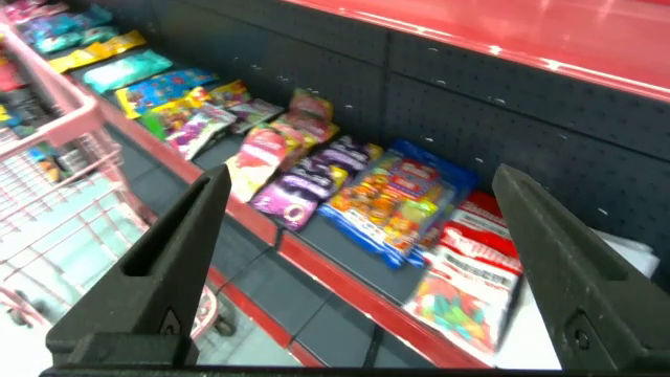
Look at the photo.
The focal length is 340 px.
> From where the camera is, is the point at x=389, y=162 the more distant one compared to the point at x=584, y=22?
Yep
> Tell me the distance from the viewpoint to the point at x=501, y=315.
Approximately 45.0 cm
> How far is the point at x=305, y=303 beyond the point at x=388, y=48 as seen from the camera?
Approximately 32.3 cm
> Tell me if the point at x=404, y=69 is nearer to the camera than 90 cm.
Yep
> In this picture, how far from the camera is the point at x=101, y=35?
Approximately 115.1 cm
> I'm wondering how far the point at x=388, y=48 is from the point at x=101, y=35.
Approximately 107.1 cm
